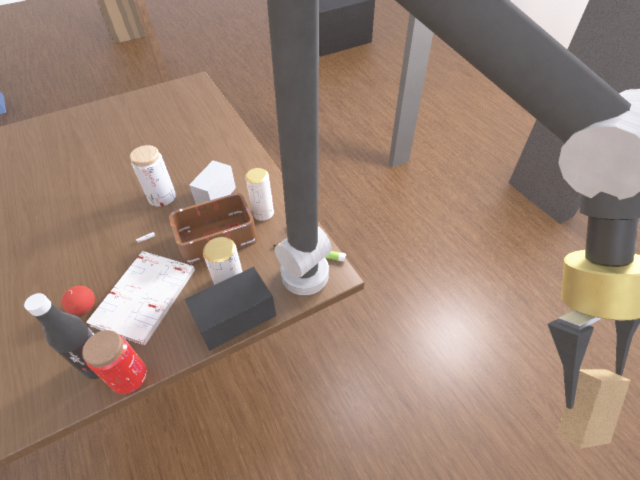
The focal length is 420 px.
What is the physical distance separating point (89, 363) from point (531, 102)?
0.728m

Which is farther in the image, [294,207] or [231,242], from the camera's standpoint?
[231,242]

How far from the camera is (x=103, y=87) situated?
2920 millimetres

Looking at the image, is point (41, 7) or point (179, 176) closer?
point (179, 176)

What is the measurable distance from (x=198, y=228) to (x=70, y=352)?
41.3cm

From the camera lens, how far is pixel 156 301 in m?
0.895

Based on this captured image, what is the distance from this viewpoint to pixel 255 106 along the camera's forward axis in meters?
2.742

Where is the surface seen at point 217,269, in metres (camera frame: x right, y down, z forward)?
(-0.207, 0.060, 0.849)

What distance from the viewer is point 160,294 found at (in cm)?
90.6

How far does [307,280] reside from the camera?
901 mm

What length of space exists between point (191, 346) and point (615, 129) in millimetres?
768

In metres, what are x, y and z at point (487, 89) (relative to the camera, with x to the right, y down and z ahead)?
(1.130, -1.016, 2.834)

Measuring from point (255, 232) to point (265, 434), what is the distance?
82.1 centimetres

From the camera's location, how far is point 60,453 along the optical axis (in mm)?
1416

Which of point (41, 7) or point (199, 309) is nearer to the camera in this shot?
point (199, 309)

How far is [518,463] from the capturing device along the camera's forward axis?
1.377 metres

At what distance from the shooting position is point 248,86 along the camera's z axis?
9.521 feet
